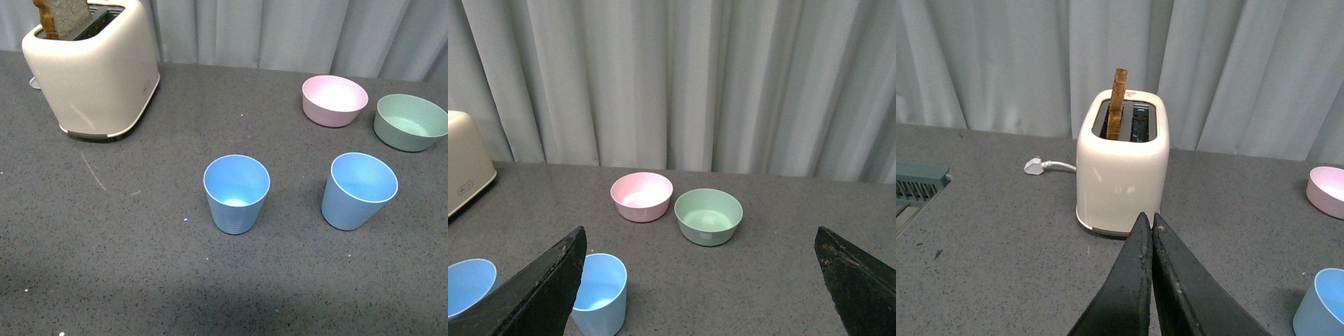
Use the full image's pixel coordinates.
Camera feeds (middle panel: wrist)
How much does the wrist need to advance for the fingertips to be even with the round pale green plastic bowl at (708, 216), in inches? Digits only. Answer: 13.4
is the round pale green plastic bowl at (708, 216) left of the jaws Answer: no
